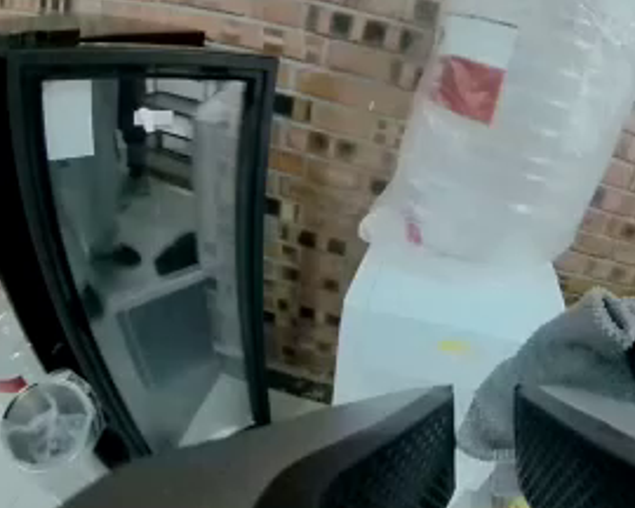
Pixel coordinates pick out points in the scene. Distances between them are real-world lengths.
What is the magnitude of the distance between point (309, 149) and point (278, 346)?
580mm

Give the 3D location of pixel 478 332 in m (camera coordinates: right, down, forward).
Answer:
(0.176, 0.097, 0.380)

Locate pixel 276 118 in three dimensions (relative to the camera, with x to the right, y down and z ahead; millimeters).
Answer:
(-86, -241, 662)

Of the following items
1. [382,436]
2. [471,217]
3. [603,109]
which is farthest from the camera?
[471,217]

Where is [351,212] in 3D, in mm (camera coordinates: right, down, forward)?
(64, -80, 714)

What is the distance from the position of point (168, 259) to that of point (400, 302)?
413 mm

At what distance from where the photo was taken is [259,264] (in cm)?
70.5

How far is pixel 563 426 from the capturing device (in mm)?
70

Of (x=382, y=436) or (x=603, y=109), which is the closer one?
(x=382, y=436)

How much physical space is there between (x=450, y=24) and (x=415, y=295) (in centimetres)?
28.8

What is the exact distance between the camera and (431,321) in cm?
38.6

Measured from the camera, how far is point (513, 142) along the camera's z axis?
271 mm

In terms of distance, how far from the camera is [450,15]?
10.05 inches

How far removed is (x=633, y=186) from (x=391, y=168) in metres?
0.468

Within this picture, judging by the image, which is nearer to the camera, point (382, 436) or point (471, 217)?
point (382, 436)

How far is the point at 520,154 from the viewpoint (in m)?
0.275

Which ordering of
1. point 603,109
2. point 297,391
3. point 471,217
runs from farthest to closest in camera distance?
1. point 297,391
2. point 471,217
3. point 603,109

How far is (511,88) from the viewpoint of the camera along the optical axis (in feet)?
0.797

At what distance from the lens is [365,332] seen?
0.404 metres

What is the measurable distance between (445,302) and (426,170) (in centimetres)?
16.1

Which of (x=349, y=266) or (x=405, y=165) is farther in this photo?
(x=349, y=266)

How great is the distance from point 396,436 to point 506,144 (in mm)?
280

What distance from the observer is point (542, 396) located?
0.277 feet
